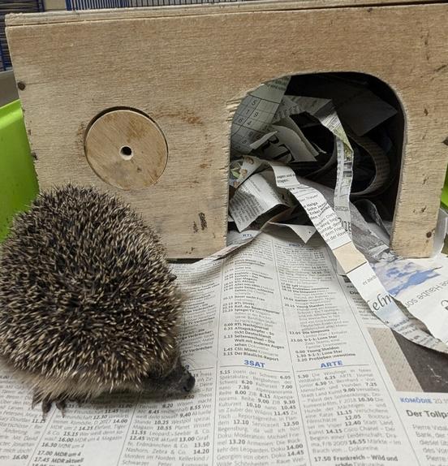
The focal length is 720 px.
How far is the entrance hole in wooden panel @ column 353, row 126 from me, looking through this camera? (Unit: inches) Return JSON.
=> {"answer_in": 20.1}
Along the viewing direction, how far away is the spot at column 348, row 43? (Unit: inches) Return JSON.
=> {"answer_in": 16.4}
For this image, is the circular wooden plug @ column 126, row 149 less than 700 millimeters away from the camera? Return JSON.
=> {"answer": true}
